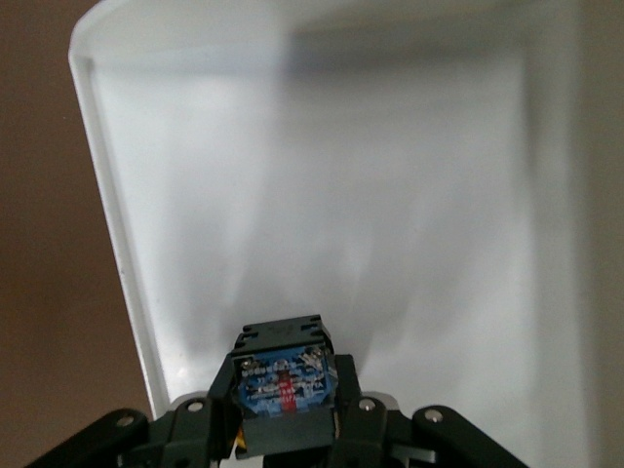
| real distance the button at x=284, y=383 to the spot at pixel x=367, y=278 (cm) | 6.3 |
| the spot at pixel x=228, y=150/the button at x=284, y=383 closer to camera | button at x=284, y=383 |
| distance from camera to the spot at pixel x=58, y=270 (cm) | 20.9 |
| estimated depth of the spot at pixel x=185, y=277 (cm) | 16.7 |
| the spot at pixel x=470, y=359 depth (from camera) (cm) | 18.5 |
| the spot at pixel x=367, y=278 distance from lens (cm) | 17.4 |
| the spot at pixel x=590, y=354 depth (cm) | 18.6 |
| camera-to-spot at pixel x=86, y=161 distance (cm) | 20.2 |
